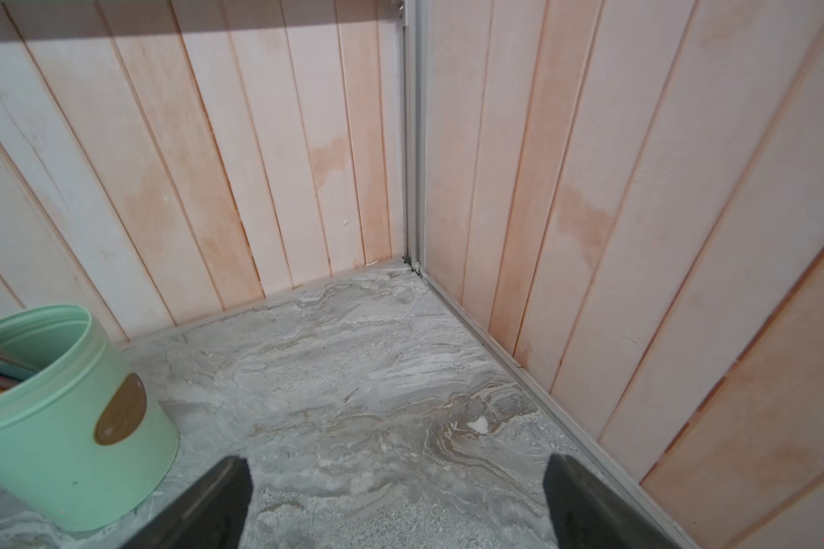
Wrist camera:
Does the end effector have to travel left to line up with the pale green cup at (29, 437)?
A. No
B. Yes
B.
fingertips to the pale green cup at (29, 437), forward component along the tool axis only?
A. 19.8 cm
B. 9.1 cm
B.
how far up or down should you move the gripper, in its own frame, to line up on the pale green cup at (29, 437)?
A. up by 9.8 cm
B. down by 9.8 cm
B.
